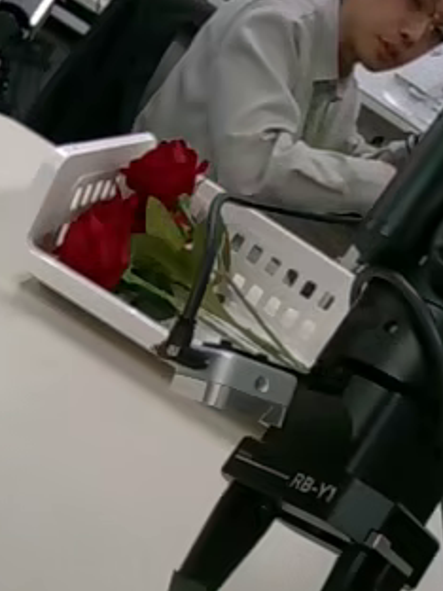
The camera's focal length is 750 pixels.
Question: The red flowers at (135, 214): more than 31 centimetres from the lens or not? True or false?
Answer: True.

Question: How far off is pixel (440, 131) from whoever took this picture?
Answer: ~38.1 centimetres.

Question: Give the depth of pixel (69, 218) relative to the camera.
Answer: ~73.5 centimetres.

Question: Along the viewing direction, how far away is pixel (392, 444)?
Answer: ~31.7 centimetres.

Question: the depth at pixel (8, 304)?
Answer: ~64.5 centimetres.

Question: Compute the depth of pixel (4, 175) in camera coordinates.
Answer: ~89.3 centimetres.

Question: Pixel (4, 451) is how far from the camera?
Answer: ~48.4 centimetres.

